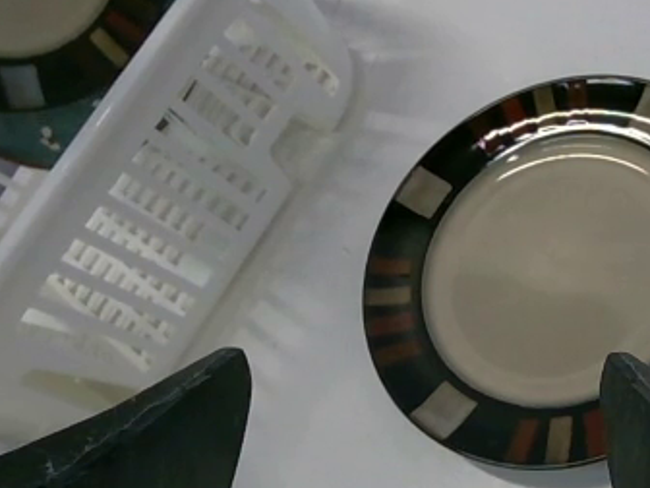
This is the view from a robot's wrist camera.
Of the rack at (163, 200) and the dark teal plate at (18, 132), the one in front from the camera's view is the rack.
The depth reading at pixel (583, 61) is 45cm.
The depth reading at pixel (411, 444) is 41cm.
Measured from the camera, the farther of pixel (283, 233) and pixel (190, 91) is pixel (283, 233).
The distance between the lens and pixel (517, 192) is 42cm.
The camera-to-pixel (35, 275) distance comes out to 43cm.
